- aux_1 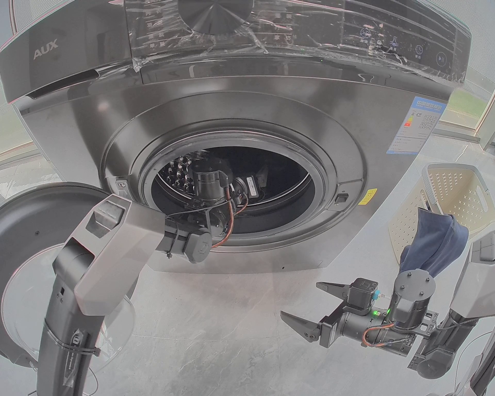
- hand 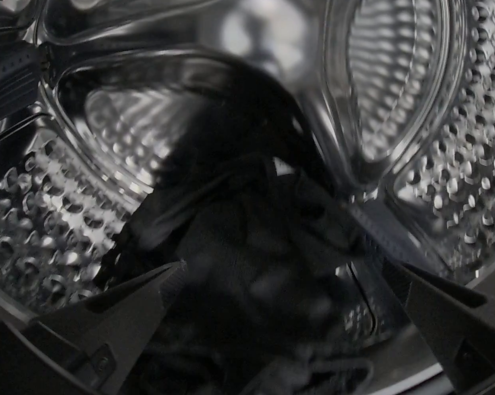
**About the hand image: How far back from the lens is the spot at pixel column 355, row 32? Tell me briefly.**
Depth: 12.8 cm.

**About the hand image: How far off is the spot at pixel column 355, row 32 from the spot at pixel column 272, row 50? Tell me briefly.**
Roughly 8.0 cm.

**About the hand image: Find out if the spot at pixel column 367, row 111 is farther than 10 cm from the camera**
yes

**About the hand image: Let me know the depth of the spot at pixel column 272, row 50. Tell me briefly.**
It's 14.4 cm away.

